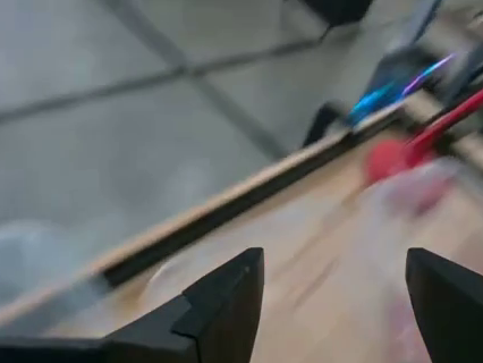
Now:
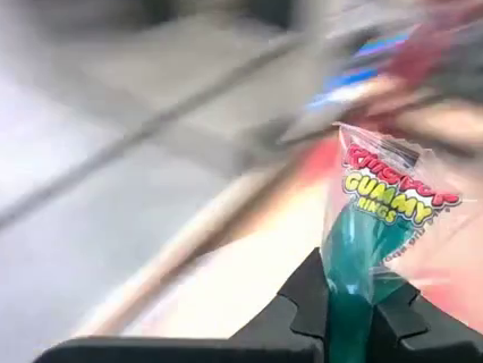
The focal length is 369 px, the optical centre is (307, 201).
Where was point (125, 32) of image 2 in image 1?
out of view
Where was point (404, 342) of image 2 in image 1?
on the gripper
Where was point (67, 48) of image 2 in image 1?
out of view
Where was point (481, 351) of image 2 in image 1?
on the gripper
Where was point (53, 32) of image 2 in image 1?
out of view
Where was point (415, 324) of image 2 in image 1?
on the gripper
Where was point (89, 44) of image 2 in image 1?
out of view
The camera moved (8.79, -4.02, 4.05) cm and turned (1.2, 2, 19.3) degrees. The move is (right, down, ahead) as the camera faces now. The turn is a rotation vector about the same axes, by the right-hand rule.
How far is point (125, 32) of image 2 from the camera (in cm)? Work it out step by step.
Same point in image 1: out of view, so can't triangulate
Estimated depth ≈ 290.3 cm
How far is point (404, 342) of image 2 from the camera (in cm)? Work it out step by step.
Same point in image 1: it moves with the camera, so can't triangulate
Estimated depth ≈ 5.8 cm
